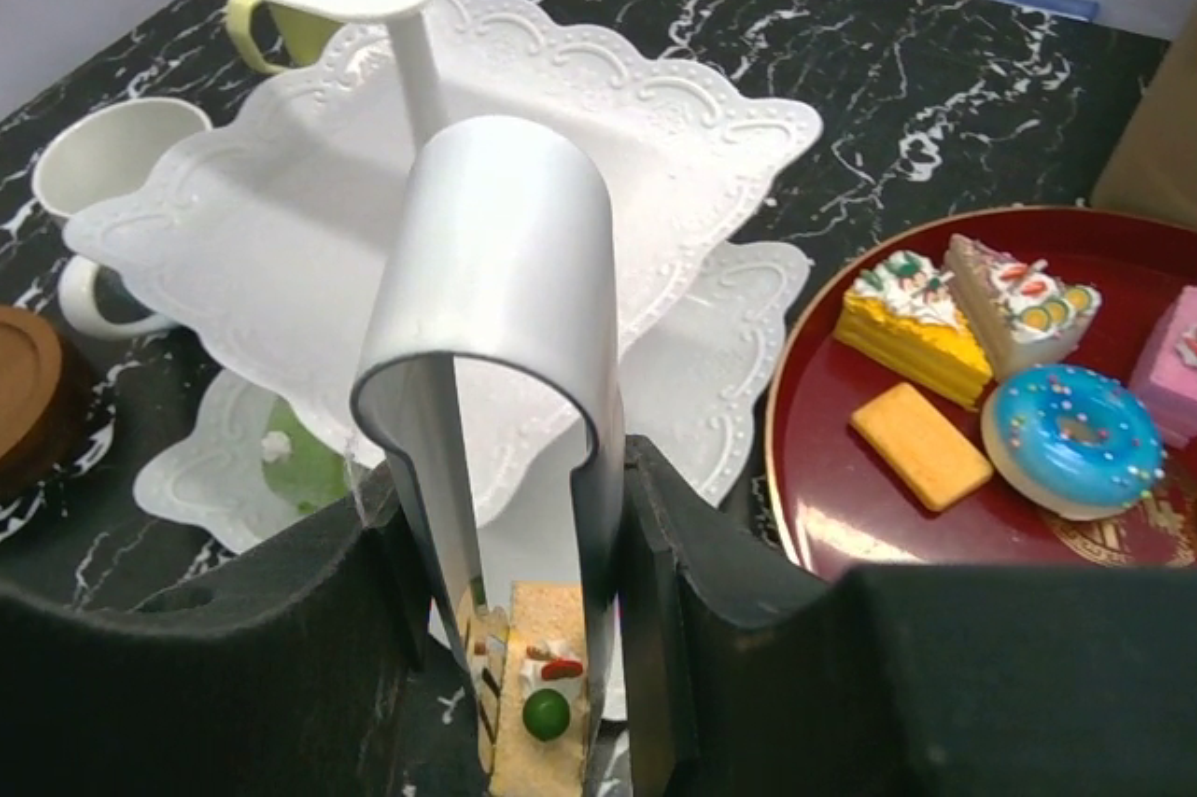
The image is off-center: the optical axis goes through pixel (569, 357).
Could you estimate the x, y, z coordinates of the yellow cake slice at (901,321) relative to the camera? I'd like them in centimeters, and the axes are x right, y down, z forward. (15.0, -1.6, 36.6)
